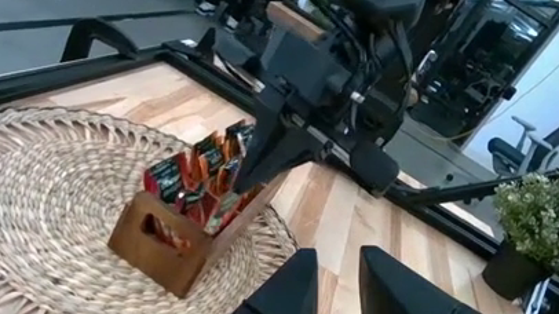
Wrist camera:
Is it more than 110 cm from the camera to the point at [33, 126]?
nope

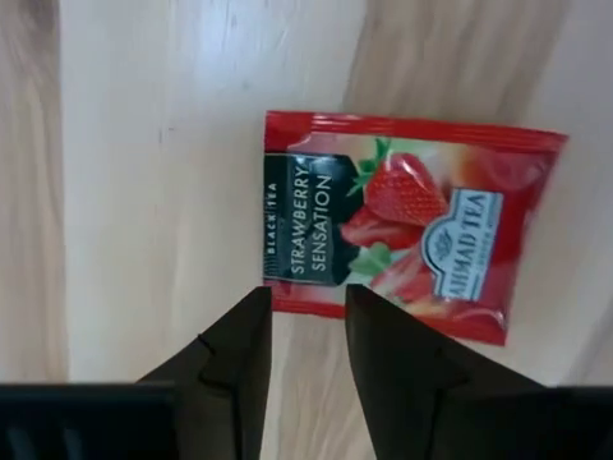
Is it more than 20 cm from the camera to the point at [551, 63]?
nope

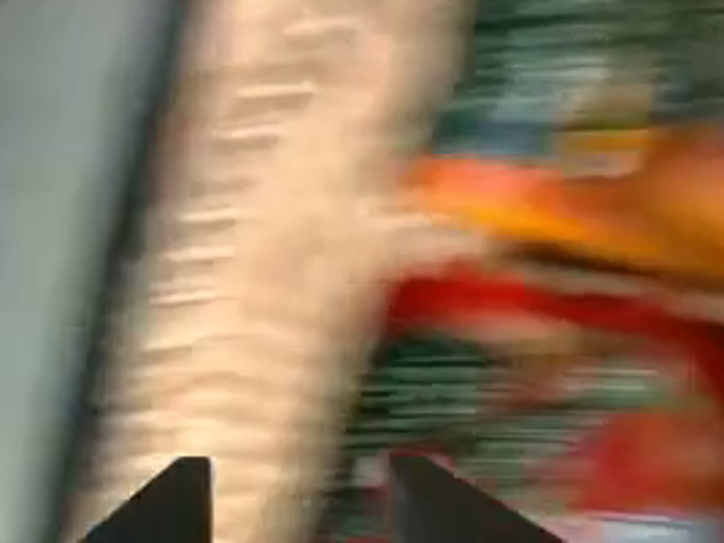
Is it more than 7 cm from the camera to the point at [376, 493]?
yep

